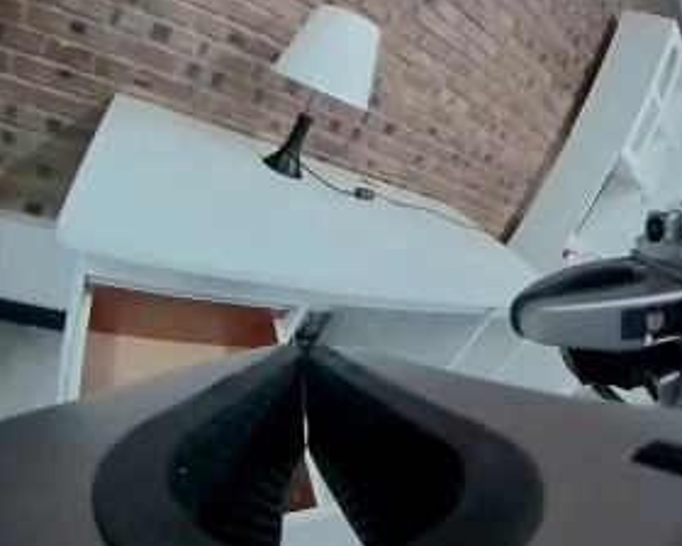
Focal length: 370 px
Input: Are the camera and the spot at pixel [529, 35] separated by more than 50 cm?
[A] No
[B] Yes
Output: B
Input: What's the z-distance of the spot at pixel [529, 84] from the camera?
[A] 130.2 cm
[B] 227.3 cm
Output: A
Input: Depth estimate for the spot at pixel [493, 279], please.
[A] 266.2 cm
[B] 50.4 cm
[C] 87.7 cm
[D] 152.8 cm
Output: C
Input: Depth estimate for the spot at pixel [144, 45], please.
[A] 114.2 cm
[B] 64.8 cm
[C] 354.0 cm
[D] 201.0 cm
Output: B
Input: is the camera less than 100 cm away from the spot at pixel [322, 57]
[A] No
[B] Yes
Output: B
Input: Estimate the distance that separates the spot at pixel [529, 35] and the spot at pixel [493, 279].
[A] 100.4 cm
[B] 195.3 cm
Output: A
